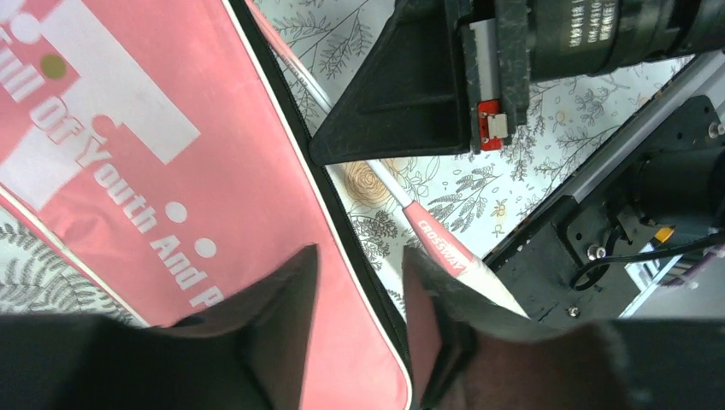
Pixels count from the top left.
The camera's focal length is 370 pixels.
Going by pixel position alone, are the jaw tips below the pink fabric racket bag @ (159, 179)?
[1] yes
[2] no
1
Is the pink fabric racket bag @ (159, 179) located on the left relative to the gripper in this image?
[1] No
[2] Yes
2
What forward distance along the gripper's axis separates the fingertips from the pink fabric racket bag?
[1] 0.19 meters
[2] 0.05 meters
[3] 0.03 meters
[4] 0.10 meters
2
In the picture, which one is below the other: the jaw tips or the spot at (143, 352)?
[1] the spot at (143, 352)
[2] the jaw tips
1
